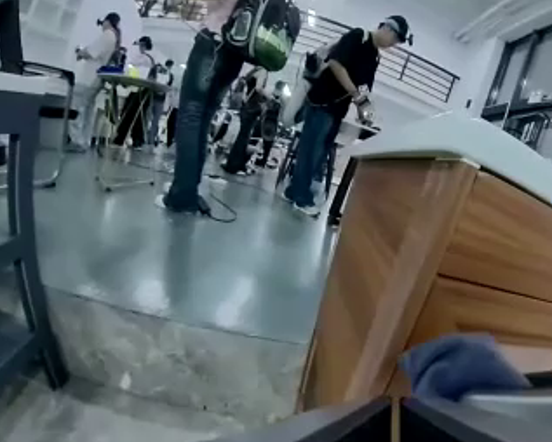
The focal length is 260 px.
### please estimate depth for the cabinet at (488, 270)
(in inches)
around 5.1 inches

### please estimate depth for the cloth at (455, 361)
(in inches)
around 4.2 inches

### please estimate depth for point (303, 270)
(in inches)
around 41.7 inches

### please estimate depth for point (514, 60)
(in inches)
around 129.9 inches

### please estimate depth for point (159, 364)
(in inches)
around 26.2 inches

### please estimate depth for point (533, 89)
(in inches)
around 107.5 inches

